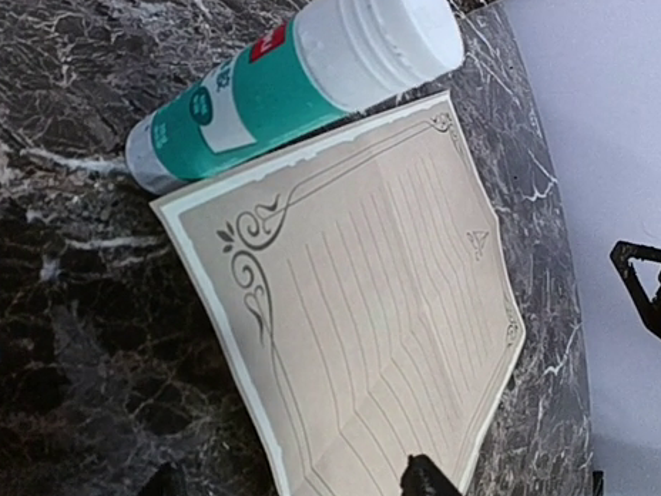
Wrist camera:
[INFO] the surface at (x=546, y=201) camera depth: 49.1 centimeters.
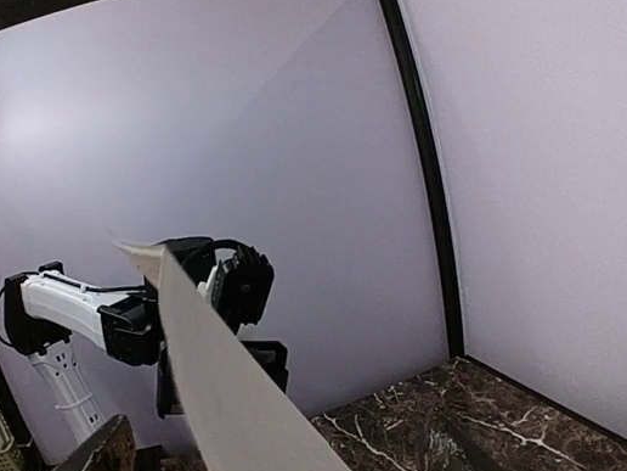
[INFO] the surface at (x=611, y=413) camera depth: 53.7 centimeters.
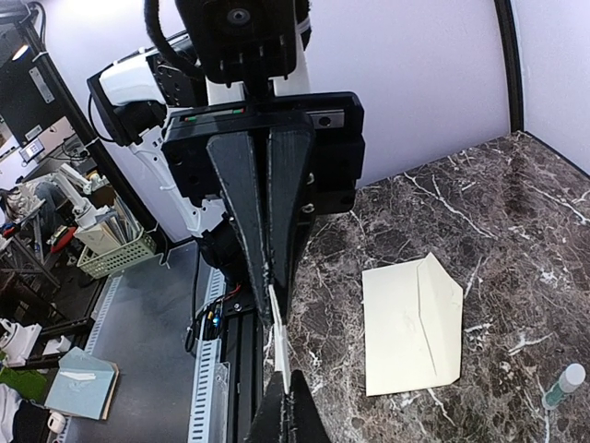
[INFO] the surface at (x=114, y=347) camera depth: 60.8 centimeters.
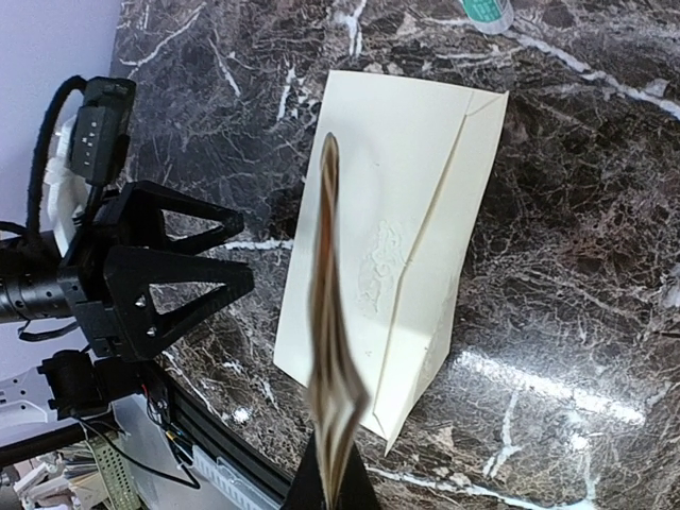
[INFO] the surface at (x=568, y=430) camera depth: 15.0 centimeters.
